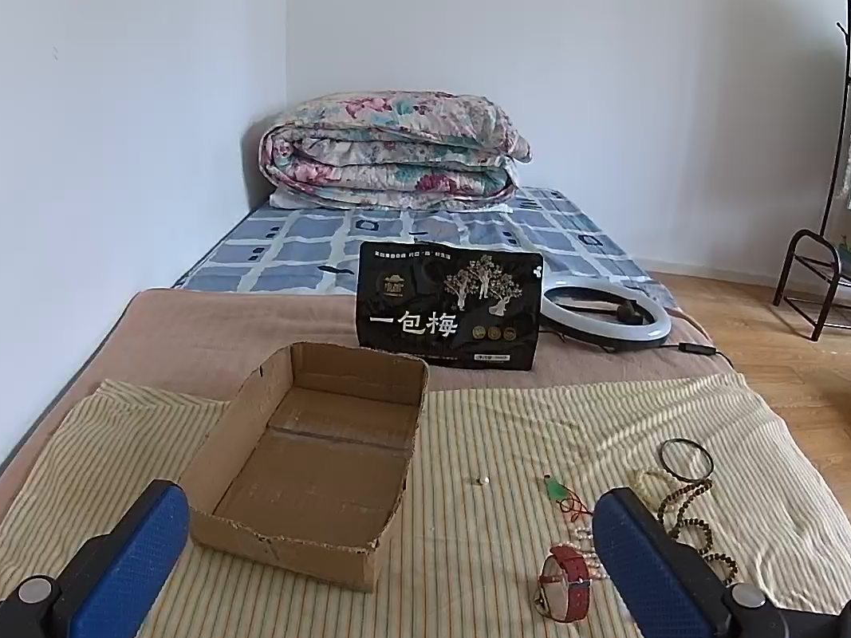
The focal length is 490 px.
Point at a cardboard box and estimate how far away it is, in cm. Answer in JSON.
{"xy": [297, 480], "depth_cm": 44.9}
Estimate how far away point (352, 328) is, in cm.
71.6
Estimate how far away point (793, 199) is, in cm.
162.3
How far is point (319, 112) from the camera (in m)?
1.200
